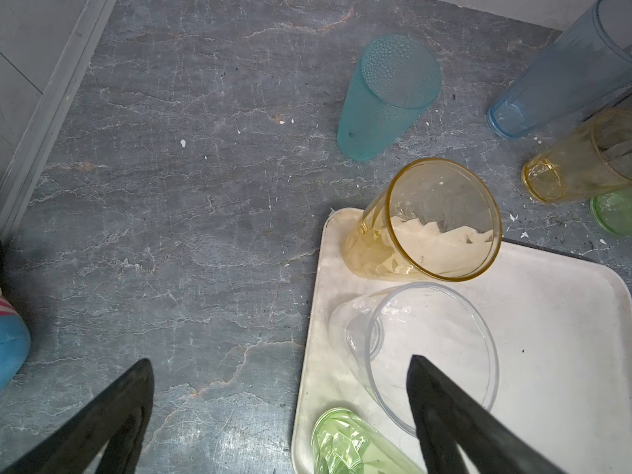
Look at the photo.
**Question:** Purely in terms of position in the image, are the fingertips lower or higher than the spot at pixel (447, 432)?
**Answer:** Higher.

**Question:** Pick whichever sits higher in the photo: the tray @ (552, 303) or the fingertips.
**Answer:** The tray @ (552, 303).

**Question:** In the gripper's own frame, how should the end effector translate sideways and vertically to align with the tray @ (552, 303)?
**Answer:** 0.327 meters right, 0.134 meters down.

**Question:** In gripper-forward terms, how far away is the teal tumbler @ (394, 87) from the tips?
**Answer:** 0.208 meters.

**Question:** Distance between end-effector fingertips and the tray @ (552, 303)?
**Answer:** 0.399 meters.

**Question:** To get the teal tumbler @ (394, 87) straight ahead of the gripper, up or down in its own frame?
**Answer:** Up.

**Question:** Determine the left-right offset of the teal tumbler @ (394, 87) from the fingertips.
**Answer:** 0.103 meters right.

